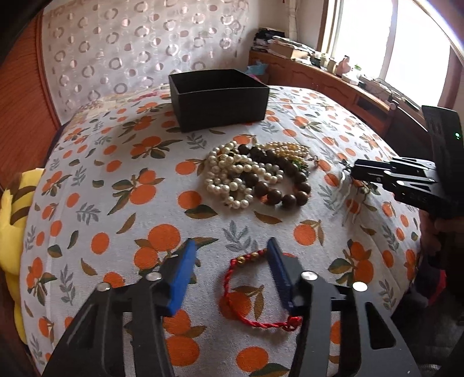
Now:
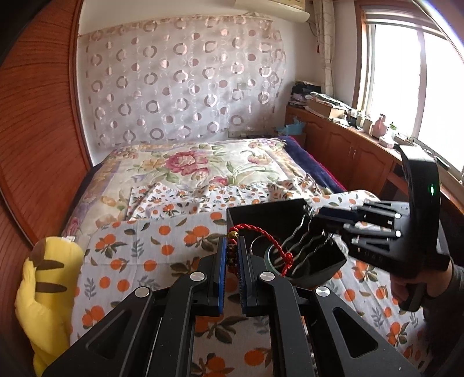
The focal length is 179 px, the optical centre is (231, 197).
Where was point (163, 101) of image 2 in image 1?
[125, 57]
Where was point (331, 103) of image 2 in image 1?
[292, 45]
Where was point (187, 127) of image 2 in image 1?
[150, 77]
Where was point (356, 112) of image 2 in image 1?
[320, 54]
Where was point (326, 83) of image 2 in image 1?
[290, 29]
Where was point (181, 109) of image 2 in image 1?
[143, 62]
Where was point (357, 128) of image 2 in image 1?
[320, 67]
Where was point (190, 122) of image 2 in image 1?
[153, 73]
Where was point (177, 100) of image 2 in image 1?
[139, 54]
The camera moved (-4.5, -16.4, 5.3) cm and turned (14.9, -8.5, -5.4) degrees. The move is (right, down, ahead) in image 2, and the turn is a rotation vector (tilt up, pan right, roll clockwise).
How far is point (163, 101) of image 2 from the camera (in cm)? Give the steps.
Same point in image 1: (125, 57)
Lens distortion: too large to triangulate
Depth by eye: about 161.4 cm
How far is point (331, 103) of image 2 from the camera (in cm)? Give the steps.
Same point in image 1: (292, 45)
Lens distortion: too large to triangulate
Depth by eye: about 134.3 cm
